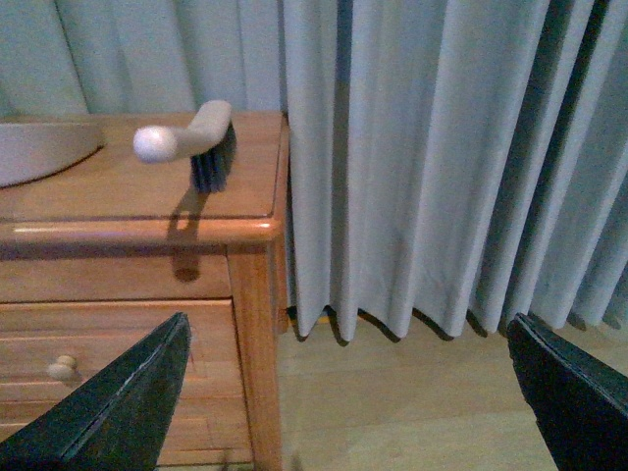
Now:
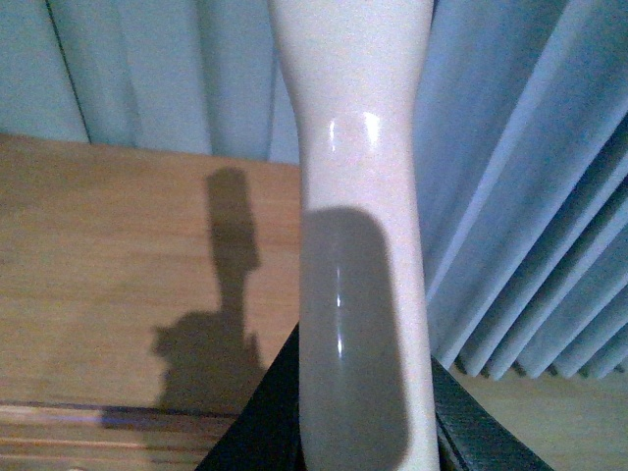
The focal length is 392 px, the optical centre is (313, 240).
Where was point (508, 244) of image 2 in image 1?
[479, 181]
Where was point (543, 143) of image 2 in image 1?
[482, 76]
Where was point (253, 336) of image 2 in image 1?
hidden
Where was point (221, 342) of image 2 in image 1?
hidden
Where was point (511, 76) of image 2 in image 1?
[434, 16]
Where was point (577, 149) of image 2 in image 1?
[511, 73]
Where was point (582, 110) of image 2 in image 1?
[506, 38]
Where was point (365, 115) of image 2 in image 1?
out of view
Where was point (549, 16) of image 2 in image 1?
out of view
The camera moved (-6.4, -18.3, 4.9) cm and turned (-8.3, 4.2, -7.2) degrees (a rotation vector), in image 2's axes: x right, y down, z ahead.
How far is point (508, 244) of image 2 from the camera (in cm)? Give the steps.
Same point in image 1: (479, 181)
Lens distortion: small
With the camera's turn undone = (479, 181) rotated by (8.3, -4.2, 7.2) degrees = (460, 144)
Disparity in y = 144 − 244 = -100 px
Pixels from centre = 144 − 240 = -96 px
Depth = (focal length × move down − pixels from centre × move ahead) / disparity = (392 × (-18.3) − (-96) × 4.9) / (-100) = (-7173.6 − (-470.4)) / (-100) = -6703.2 / (-100) = 67.0 cm
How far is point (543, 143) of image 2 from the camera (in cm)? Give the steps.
Same point in image 1: (482, 76)
Lens distortion: small
With the camera's turn undone = (482, 76) rotated by (8.3, -4.2, 7.2) degrees = (483, 34)
Disparity in y = 34 − 143 = -109 px
Pixels from centre = 34 − 240 = -206 px
Depth = (focal length × move down − pixels from centre × move ahead) / disparity = (392 × (-18.3) − (-206) × 4.9) / (-109) = (-7173.6 − (-1009.4)) / (-109) = -6164.2 / (-109) = 56.6 cm
